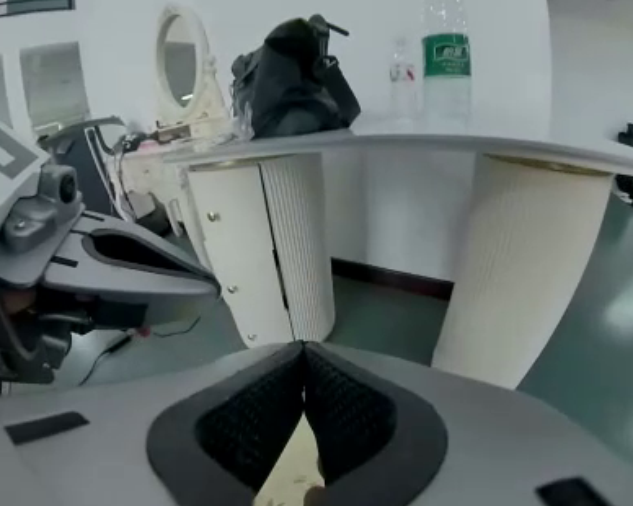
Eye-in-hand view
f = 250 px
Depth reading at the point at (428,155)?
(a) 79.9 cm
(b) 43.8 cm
a
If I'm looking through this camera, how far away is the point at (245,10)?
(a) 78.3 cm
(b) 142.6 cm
a
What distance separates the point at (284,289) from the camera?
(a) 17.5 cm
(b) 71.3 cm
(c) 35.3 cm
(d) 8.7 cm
b
